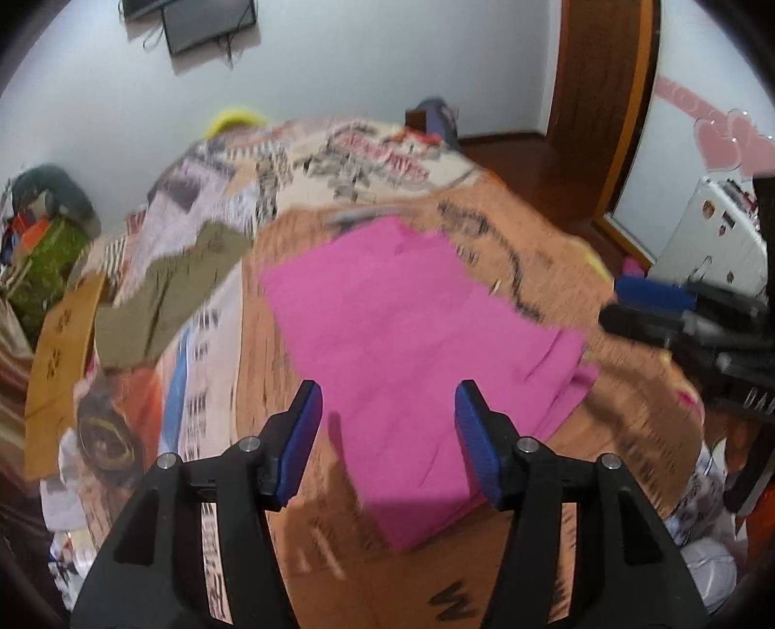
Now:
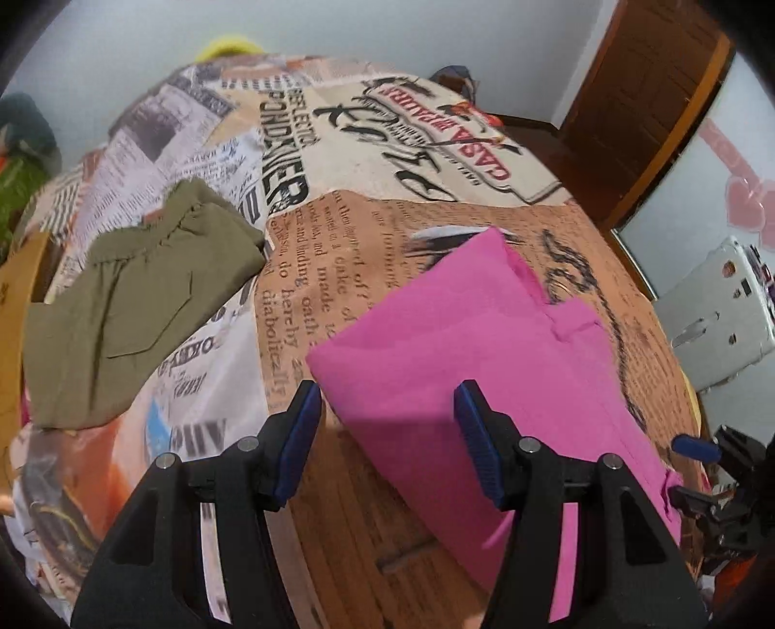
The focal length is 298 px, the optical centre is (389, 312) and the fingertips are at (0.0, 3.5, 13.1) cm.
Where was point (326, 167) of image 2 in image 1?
[291, 197]
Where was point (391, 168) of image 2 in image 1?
[332, 190]
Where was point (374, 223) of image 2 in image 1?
[308, 220]
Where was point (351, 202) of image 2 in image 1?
[298, 213]
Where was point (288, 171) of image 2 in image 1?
[267, 203]
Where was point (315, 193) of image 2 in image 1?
[280, 213]
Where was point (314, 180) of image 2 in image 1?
[281, 206]
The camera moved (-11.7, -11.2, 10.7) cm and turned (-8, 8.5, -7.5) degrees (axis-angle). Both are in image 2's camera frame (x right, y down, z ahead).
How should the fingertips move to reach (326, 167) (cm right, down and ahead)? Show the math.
Same point in image 1: (291, 197)
Lens distortion: too large to triangulate
Depth by eye ≈ 23.5 cm
Right of the camera ≈ -5.5 cm
Down from the camera ≈ -12.7 cm
From the fingertips = (right, down, depth) - fingertips = (-5.5, -12.7, 23.5) - (0.0, 3.5, 13.1) = (-5.5, -16.2, 10.4) cm
Between the fingers? no
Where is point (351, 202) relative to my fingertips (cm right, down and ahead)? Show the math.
Same point in image 1: (298, 213)
Lens distortion: too large to triangulate
Depth by eye ≈ 21.1 cm
Right of the camera ≈ -2.8 cm
Down from the camera ≈ -8.2 cm
From the fingertips = (right, down, depth) - fingertips = (-2.8, -8.2, 21.1) - (0.0, 3.5, 13.1) = (-2.8, -11.7, 8.0) cm
Between the fingers? no
